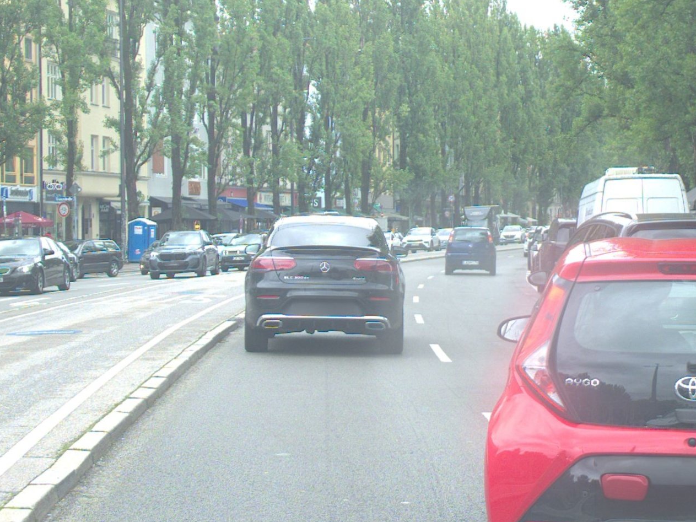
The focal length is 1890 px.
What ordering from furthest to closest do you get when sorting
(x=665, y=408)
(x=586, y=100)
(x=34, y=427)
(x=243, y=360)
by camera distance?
(x=586, y=100)
(x=243, y=360)
(x=34, y=427)
(x=665, y=408)

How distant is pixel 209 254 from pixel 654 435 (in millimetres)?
56733

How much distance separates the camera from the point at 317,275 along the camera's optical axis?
2104 cm

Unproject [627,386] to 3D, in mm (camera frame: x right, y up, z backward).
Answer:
(1043, -467, -7043)

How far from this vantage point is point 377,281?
2108cm

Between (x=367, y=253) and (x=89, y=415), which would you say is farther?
(x=367, y=253)

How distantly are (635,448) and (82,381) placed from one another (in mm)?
10696

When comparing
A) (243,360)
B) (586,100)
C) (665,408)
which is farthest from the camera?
(586,100)

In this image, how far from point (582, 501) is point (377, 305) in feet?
46.4

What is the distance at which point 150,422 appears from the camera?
46.3ft

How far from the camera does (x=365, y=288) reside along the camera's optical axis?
2098 cm

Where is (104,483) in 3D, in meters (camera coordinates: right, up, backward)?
(-1.43, -1.29, -11.08)

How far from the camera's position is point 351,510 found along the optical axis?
1004 cm

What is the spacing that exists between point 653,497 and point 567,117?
2779 inches

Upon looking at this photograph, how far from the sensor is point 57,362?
755 inches

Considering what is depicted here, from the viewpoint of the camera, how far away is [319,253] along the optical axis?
69.1 feet

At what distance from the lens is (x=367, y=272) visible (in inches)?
833

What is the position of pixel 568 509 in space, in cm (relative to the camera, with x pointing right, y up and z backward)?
(82, -92, -704)

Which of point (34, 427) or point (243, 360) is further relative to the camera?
point (243, 360)

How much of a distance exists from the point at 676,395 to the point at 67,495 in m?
4.07

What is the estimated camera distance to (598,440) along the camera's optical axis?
7.03 m

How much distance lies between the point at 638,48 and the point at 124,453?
1579 inches
